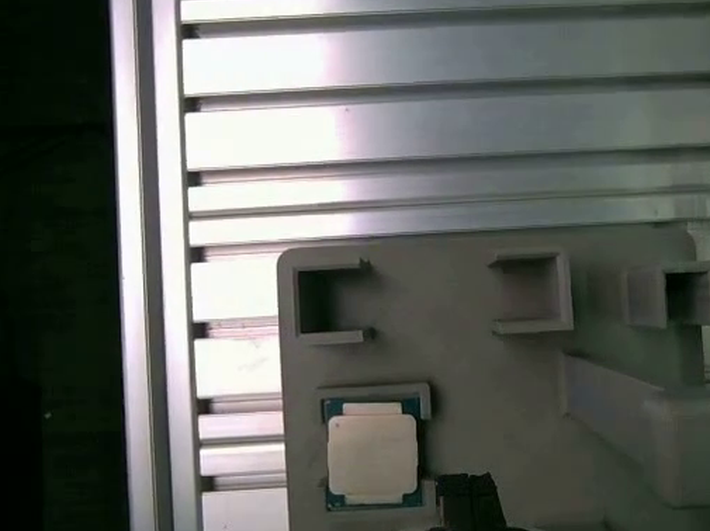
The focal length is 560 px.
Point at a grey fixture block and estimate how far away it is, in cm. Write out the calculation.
Location: (693, 441)
Endpoints: (649, 485), (672, 389)
Size in the image = sqrt((672 - 649)^2 + (485 - 389)^2) = 99 px
Actual size: about 2.8 cm
Depth = focal length * actual size / size in the image = 560 * 2.8 / 99 = 15.8 cm
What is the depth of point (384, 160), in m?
0.296
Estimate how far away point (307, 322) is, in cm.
25.8
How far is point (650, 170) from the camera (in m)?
0.298
